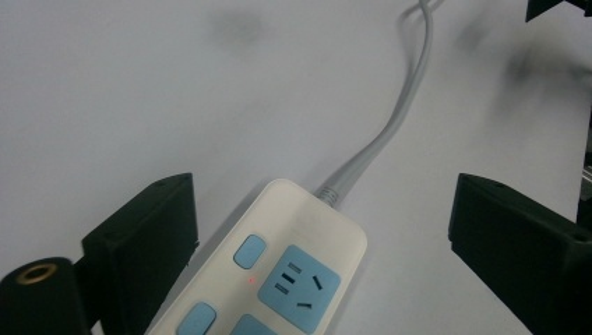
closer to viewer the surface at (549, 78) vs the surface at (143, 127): The surface at (143, 127).
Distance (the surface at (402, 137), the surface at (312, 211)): 4.9 in.
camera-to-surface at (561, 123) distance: 12.1 in.
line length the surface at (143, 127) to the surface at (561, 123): 15.5 in.
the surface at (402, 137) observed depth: 10.3 in.
